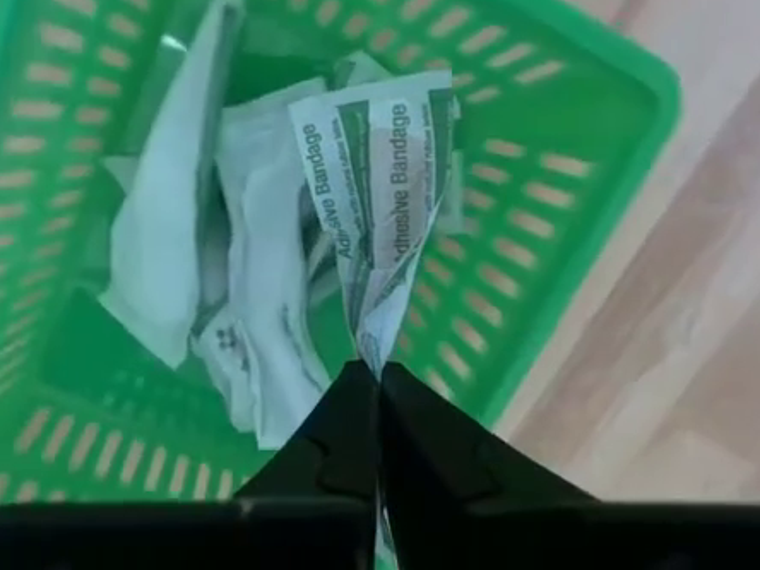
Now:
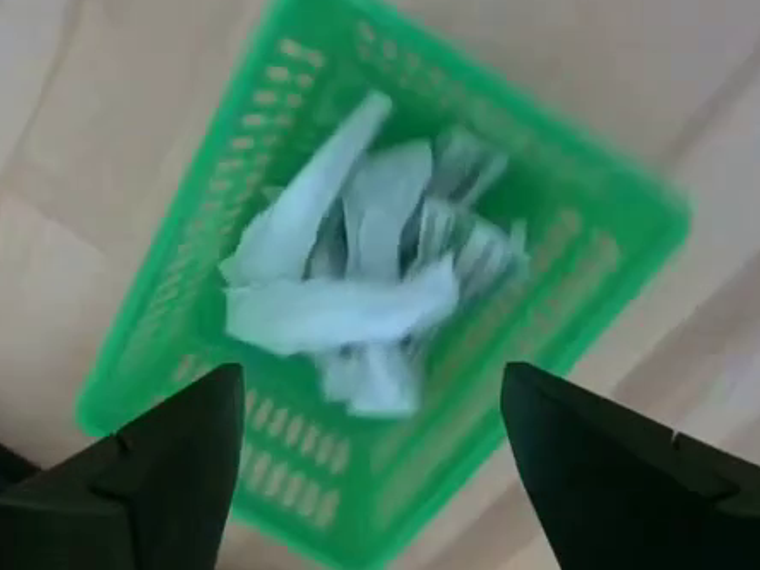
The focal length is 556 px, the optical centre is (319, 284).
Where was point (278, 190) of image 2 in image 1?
[129, 163]
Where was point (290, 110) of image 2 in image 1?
[121, 45]
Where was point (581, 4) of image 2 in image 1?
out of view
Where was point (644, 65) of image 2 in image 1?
out of view
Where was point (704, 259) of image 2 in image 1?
[648, 186]
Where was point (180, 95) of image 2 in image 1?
out of view
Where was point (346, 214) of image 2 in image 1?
[222, 182]
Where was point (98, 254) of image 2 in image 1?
out of view
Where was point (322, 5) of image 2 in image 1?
out of view
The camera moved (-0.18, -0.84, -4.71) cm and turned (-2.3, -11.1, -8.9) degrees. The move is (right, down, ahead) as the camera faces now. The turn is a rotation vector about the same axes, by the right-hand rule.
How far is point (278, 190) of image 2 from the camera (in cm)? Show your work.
In image 1: (129, 163)
Lens distortion: small
With the camera's turn undone = (129, 163) rotated by (2.3, 11.1, 8.9) degrees = (263, 126)
Parallax in y = 126 - 190 = -64 px
Pixels from centre = 126 - 284 = -158 px
Depth = (focal length × move down - pixels from centre × move ahead) / parallax = (556 × (-0.84) - (-158) × (-4.71)) / (-64) = (-467.04 - 744.18) / (-64) = -1211.22 / (-64) = 18.9 cm
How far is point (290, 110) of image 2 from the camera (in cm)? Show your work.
In image 1: (121, 45)
Lens distortion: small
With the camera's turn undone = (121, 45) rotated by (2.3, 11.1, 8.9) degrees = (272, 10)
Parallax in y = 10 - 110 = -100 px
Pixels from centre = 10 - 284 = -274 px
Depth = (focal length × move down - pixels from centre × move ahead) / parallax = (556 × (-0.84) - (-274) × (-4.71)) / (-100) = (-467.04 - 1290.54) / (-100) = -1757.58 / (-100) = 17.6 cm
